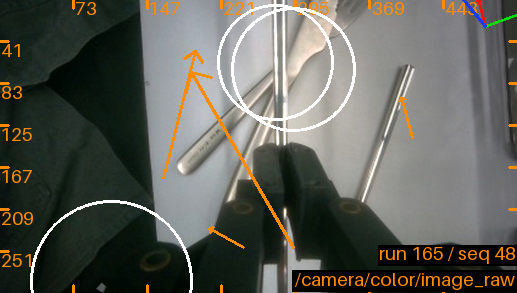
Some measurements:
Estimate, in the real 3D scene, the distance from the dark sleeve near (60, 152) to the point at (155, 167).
~106 mm.
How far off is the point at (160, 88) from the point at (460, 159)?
~214 mm.
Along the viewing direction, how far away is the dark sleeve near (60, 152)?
~218 mm.
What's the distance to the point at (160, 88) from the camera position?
~176 mm.
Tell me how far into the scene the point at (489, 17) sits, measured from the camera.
~188 mm.
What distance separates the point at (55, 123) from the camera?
~217 mm.
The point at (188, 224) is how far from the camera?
~176 mm.
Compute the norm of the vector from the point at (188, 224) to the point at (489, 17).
~255 mm.
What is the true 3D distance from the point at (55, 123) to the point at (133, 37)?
~96 mm.
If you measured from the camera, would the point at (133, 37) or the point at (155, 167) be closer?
The point at (155, 167).
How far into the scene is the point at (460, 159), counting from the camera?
~186 mm.
